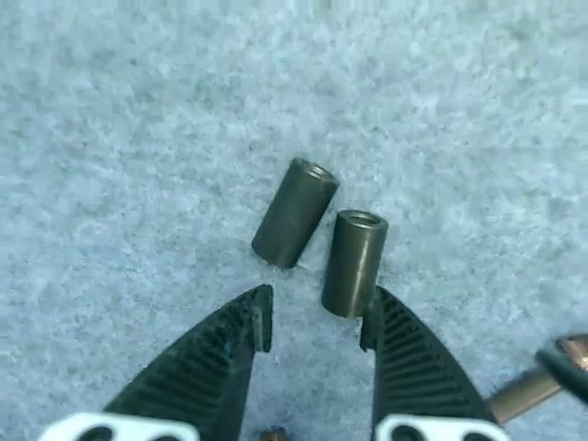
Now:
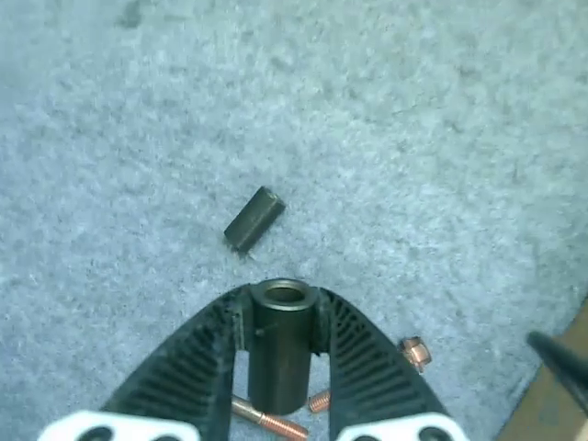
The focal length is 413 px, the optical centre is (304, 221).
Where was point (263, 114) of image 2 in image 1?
[264, 33]
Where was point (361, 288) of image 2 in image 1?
[476, 277]
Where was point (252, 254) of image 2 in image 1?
[300, 261]
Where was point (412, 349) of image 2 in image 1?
[579, 355]
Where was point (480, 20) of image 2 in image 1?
out of view
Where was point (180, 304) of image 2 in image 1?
hidden
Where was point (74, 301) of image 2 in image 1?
[74, 373]
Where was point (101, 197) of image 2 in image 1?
[54, 228]
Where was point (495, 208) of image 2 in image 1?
out of view
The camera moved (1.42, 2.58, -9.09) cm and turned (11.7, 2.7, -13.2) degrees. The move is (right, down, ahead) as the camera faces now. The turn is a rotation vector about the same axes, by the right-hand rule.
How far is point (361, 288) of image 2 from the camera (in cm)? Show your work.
Same point in image 1: (476, 277)
Lens distortion: small
Without the rotation = (476, 277) rotated by (-11.7, -2.7, 13.2) degrees = (435, 402)
Disparity in y = 402 - 288 = 114 px
Pixels from centre = 402 - 221 = 181 px
Depth = (focal length * move down - pixels from centre * move ahead) / disparity = (413 * 2.58 - 181 * (-9.09)) / 114 = (1065.54 - (-1645.29)) / 114 = 2710.83 / 114 = 23.8 cm
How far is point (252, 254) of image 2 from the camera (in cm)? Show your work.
Same point in image 1: (300, 261)
Lens distortion: small
Without the rotation = (300, 261) rotated by (-11.7, -2.7, 13.2) degrees = (261, 344)
Disparity in y = 344 - 254 = 90 px
Pixels from centre = 344 - 221 = 123 px
Depth = (focal length * move down - pixels from centre * move ahead) / disparity = (413 * 2.58 - 123 * (-9.09)) / 90 = (1065.54 - (-1118.07)) / 90 = 2183.61 / 90 = 24.3 cm
